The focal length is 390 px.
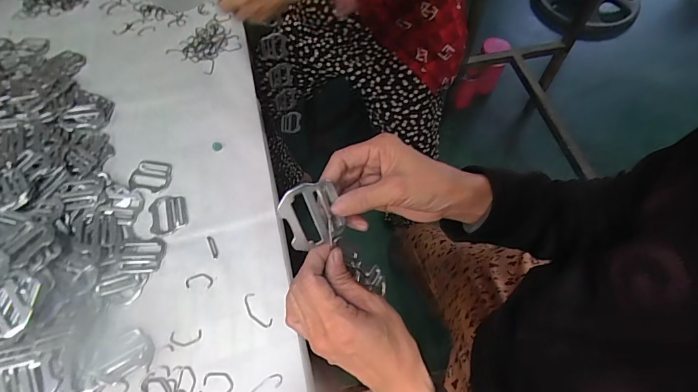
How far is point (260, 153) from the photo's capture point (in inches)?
21.60

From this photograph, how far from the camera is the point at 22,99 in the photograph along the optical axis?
57.9 centimetres

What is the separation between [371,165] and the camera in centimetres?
32.7

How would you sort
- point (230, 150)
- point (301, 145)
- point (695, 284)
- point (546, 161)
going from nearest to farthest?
1. point (695, 284)
2. point (230, 150)
3. point (301, 145)
4. point (546, 161)

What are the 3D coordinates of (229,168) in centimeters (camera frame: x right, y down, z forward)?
(-17.2, -4.0, 55.8)

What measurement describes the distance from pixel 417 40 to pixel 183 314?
23.60 inches

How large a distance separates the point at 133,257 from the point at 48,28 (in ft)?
1.714

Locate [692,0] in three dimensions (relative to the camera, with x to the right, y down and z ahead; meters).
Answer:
(1.633, -0.928, 1.851)

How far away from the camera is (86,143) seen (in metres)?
0.570

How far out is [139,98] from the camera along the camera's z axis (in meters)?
0.620

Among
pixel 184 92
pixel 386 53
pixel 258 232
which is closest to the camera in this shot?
pixel 258 232

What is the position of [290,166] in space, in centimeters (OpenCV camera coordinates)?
(-17.1, -8.6, 113.0)

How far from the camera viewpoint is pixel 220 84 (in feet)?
2.086

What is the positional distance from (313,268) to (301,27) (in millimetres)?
635

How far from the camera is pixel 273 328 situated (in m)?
0.447

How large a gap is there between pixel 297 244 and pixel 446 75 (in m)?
0.622

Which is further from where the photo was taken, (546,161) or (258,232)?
(546,161)

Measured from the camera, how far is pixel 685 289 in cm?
21.5

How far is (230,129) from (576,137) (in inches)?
63.80

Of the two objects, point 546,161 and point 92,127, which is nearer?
point 92,127

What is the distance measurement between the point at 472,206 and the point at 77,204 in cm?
49.4

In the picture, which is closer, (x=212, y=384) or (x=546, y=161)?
(x=212, y=384)

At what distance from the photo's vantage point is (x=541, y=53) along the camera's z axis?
1335mm
